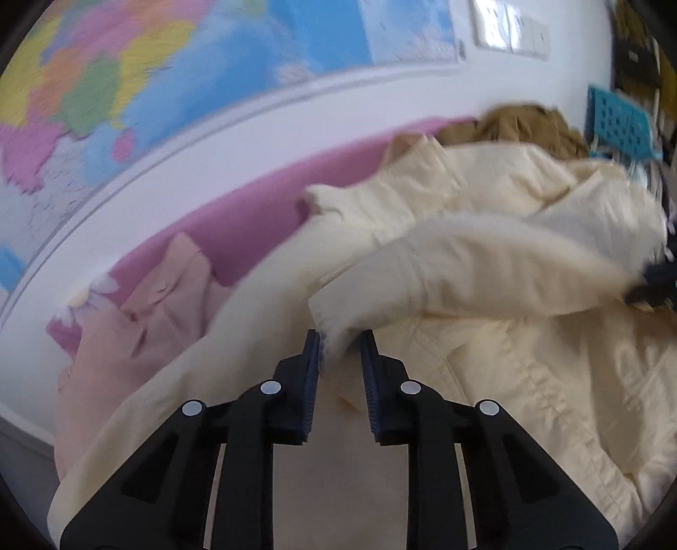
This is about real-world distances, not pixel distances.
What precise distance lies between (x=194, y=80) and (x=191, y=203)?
146mm

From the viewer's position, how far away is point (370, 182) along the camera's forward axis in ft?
0.827

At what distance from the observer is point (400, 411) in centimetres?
7.1

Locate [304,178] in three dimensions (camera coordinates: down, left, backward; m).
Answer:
(-0.111, 0.040, -0.285)

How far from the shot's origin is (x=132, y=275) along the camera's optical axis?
254mm

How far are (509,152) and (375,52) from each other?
0.624 ft

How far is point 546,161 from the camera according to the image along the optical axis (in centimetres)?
20.7

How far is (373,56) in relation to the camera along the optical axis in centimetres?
22.0

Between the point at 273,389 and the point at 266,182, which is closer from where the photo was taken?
the point at 273,389

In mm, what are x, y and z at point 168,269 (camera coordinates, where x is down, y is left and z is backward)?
(-6, 189, -245)

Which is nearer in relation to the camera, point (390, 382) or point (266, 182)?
point (390, 382)

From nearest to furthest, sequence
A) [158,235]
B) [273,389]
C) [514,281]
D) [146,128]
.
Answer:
[273,389]
[514,281]
[146,128]
[158,235]

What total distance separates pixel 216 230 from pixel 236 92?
0.161m

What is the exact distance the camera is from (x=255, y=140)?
0.248 m

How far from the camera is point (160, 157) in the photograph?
21.4 centimetres

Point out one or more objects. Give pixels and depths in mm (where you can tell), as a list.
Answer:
- pale pink garment (140, 326): 194 mm
- cream sleeve (466, 271): 124 mm
- teal perforated basket (618, 123)
- large cream jacket (487, 339)

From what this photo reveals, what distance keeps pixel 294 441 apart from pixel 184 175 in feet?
0.949

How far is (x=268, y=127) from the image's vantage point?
0.243 m
